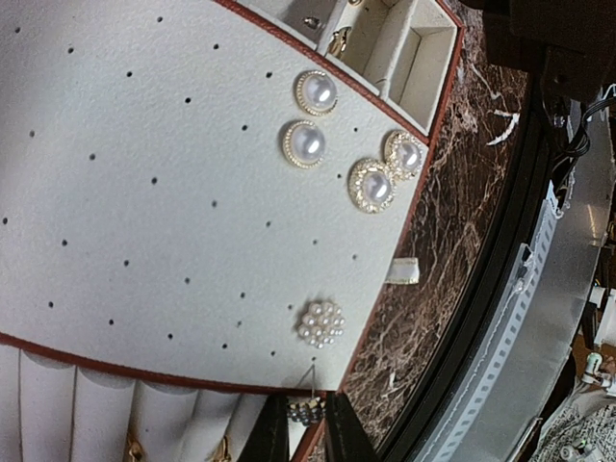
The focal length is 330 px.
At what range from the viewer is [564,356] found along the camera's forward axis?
1.425 ft

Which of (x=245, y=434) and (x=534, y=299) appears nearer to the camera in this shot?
(x=245, y=434)

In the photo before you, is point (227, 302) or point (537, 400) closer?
point (227, 302)

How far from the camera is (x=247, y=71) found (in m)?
0.070

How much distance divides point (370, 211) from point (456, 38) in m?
0.084

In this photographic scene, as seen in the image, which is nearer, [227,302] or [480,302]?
[227,302]

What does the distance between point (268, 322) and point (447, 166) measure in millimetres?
116

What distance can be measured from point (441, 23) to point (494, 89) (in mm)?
84

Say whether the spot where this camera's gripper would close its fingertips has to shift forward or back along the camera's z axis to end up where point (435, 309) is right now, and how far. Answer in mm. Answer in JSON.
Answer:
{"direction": "forward", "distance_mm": 70}

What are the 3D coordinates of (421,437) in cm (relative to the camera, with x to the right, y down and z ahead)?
(8.4, 14.2, 18.7)

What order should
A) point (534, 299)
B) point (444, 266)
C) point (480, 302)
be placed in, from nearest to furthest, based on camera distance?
point (444, 266)
point (480, 302)
point (534, 299)

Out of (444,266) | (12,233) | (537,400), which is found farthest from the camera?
(537,400)

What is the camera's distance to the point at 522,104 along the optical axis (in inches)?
7.30

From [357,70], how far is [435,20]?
1.65 inches

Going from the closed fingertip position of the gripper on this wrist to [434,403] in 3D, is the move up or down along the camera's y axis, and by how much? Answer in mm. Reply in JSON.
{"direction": "down", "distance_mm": 59}

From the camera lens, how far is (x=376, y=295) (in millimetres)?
101

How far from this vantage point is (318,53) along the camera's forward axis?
78 mm

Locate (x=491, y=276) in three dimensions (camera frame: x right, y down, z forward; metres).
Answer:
(0.125, 0.029, 0.191)

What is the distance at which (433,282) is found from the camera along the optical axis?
15.6cm

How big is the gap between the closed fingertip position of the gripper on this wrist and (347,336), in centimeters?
2.6

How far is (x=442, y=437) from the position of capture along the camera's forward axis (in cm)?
20.1

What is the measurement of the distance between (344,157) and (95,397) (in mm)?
88

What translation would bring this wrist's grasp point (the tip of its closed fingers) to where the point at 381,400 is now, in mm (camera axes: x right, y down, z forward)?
(40, 34, 62)

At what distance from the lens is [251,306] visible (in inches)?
3.17

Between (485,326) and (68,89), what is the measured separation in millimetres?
247

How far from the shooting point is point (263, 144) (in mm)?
75

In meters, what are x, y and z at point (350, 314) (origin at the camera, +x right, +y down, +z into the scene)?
(0.015, 0.025, 0.097)
